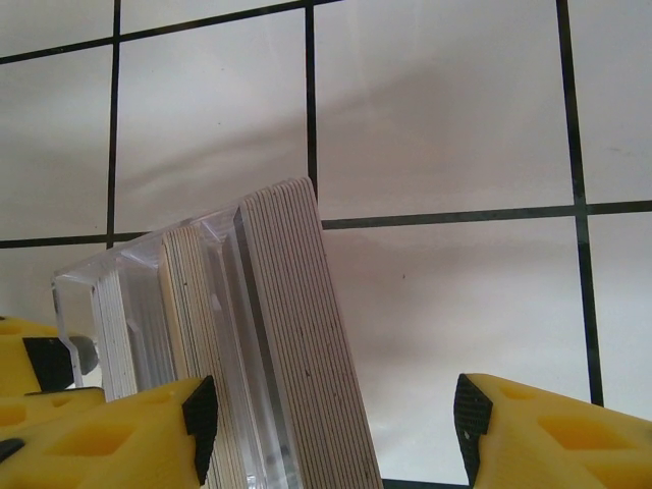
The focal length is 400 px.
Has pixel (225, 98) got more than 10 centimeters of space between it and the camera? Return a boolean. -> true
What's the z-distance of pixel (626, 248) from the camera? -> Estimated at 14.0 centimeters.
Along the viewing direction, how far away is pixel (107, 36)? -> I'd estimate 20.0 centimeters.
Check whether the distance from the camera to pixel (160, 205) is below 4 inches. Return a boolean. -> false
